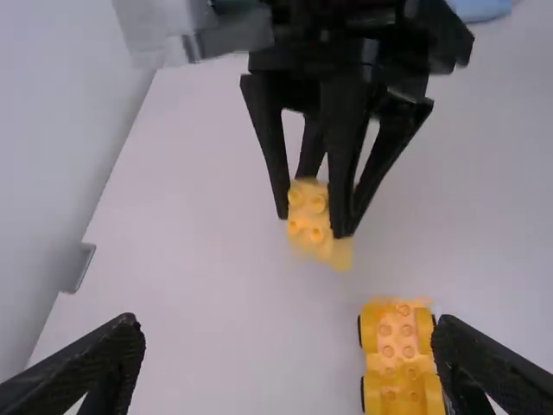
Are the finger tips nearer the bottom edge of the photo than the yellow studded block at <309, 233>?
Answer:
yes
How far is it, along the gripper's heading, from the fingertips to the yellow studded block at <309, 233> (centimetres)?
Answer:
7.9 cm
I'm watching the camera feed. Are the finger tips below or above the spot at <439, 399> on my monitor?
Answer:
above
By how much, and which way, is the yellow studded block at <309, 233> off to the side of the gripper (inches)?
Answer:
right by 0.5 in
